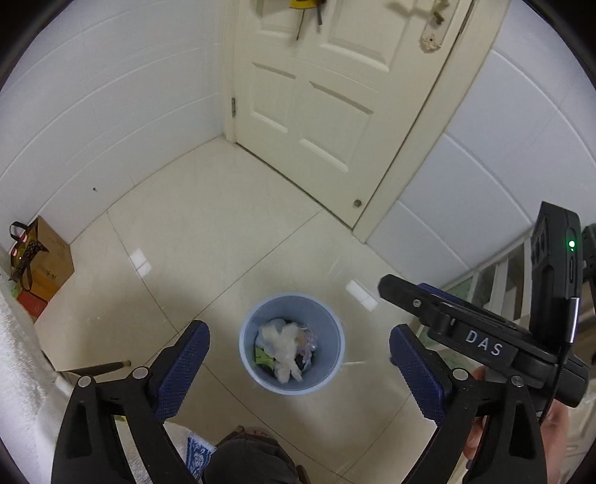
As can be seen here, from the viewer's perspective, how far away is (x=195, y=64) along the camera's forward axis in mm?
490

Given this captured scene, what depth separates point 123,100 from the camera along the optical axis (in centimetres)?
43.1

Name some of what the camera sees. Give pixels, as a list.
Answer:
- cream door [328,93]
- brown paper bag [48,257]
- thin dark stick [99,369]
- blue trash bin [250,354]
- tiled floor [209,231]
